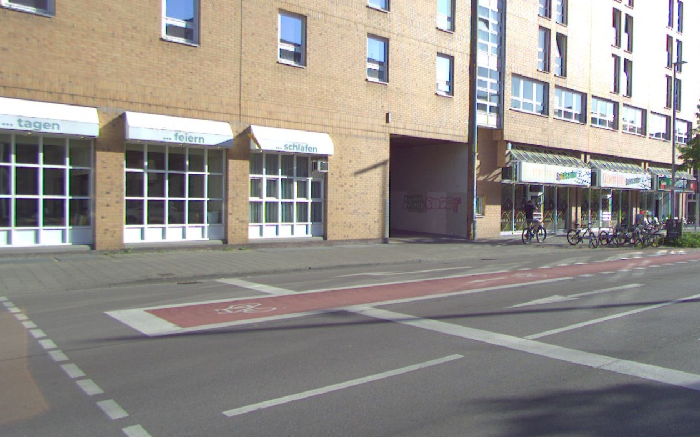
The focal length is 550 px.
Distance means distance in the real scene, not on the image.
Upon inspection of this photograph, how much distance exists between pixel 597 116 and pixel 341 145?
21.9 metres

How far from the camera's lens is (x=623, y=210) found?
35.5 metres

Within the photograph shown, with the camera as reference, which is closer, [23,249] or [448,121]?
[23,249]

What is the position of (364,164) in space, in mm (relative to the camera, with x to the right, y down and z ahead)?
(597, -2022, 21253)

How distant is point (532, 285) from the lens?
11.1m

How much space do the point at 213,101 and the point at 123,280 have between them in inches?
302

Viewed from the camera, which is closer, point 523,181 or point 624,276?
point 624,276

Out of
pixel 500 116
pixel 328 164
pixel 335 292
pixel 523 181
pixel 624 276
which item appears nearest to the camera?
pixel 335 292

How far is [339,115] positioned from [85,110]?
854 centimetres

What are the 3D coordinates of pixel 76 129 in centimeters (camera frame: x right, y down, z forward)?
(-717, -226, 1504)

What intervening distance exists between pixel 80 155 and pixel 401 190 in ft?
52.9

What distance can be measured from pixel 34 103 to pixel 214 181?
5655 millimetres

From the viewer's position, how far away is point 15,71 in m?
14.5

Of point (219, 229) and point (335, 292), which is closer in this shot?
point (335, 292)

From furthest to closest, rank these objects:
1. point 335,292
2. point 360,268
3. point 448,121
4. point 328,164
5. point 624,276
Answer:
point 448,121 > point 328,164 > point 360,268 > point 624,276 > point 335,292

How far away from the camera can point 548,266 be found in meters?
14.9

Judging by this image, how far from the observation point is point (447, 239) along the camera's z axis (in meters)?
23.4

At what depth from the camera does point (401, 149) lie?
28953mm

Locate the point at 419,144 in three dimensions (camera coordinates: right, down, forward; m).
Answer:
(3.55, -3.64, 27.83)

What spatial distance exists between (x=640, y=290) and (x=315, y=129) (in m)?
12.7

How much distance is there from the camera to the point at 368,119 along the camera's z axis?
69.9 ft

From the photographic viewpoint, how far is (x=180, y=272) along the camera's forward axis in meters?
12.5

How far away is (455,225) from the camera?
25.9 m
